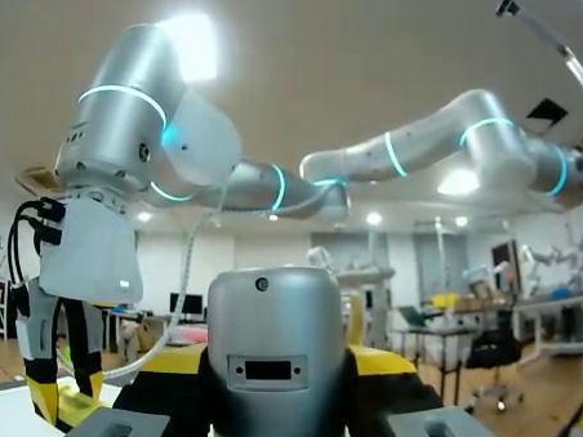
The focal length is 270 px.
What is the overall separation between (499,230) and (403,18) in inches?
196.01

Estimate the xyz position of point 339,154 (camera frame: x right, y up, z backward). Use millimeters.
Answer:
(110, 146, -602)

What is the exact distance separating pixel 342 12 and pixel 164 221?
13.961 feet

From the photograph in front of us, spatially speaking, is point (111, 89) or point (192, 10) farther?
point (192, 10)

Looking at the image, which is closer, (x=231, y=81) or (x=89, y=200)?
(x=89, y=200)

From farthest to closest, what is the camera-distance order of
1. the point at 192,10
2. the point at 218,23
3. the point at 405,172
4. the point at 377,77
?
the point at 377,77 > the point at 218,23 > the point at 192,10 > the point at 405,172

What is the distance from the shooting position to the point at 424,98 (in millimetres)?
2119

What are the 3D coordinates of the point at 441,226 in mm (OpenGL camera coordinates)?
(2712, -111, -4415)

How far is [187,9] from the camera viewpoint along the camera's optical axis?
1.29 metres

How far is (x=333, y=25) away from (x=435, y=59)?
2.843ft

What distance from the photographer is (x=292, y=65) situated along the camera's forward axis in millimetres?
1868

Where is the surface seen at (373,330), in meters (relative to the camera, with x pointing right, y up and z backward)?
(0.648, -0.871, -1.948)

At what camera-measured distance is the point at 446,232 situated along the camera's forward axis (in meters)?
4.55

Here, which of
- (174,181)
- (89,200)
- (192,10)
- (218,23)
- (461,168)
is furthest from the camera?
(461,168)

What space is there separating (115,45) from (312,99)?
225.8 centimetres

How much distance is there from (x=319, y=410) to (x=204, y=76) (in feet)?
7.21

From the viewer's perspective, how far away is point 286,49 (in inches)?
67.88

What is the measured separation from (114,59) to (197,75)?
1.94m

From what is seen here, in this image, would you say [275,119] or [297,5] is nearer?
[297,5]

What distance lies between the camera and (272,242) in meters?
4.88

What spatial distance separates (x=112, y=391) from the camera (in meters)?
0.35

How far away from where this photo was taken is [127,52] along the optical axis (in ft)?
0.63

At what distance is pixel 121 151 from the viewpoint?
0.18m
